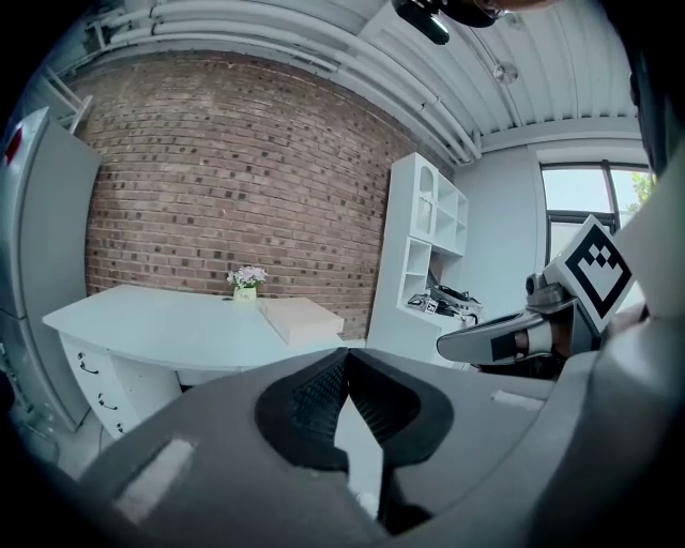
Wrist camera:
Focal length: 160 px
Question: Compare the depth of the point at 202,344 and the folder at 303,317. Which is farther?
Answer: The folder at 303,317.

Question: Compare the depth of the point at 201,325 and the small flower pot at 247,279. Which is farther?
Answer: The small flower pot at 247,279.

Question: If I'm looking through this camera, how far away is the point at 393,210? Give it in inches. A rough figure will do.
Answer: 46 in.

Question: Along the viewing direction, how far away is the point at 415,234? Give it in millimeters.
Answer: 1045 mm.

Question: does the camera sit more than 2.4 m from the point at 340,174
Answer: No.

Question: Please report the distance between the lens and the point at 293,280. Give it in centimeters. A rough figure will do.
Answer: 100 cm.

